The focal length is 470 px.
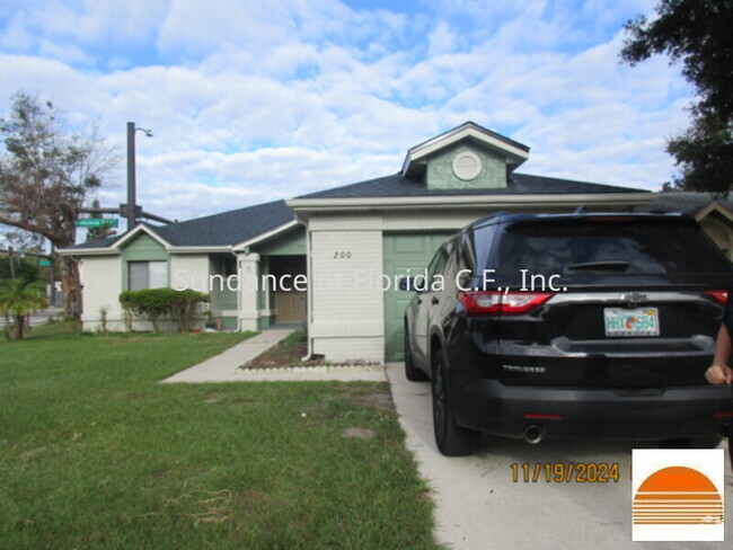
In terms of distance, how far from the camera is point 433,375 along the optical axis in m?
4.11

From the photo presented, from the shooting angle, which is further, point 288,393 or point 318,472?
point 288,393

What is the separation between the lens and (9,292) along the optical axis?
12875 mm

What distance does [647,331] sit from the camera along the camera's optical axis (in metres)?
2.68

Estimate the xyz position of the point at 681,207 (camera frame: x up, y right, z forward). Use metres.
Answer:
(1.89, 8.87, 13.20)

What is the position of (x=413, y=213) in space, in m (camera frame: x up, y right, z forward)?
(1.02, 0.77, 7.76)

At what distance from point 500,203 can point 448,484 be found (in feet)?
17.2

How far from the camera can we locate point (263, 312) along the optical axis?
590 inches

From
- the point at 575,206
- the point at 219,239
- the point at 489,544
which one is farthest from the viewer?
the point at 219,239

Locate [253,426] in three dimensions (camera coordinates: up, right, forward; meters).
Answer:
(-1.42, -1.06, 4.38)

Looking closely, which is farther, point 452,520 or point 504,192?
point 504,192

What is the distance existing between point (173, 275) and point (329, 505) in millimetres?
13806

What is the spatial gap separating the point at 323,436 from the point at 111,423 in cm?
223

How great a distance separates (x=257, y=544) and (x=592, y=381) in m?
2.03

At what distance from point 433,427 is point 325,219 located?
4.36m

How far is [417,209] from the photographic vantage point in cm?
766

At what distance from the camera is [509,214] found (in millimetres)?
3162

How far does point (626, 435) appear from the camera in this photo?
265cm

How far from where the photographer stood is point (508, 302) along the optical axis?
2.76m

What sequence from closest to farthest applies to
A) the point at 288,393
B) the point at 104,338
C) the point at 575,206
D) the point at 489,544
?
the point at 489,544, the point at 288,393, the point at 575,206, the point at 104,338

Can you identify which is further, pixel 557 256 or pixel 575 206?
pixel 575 206

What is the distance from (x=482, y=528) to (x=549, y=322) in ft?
4.07

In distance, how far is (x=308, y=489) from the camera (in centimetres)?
306
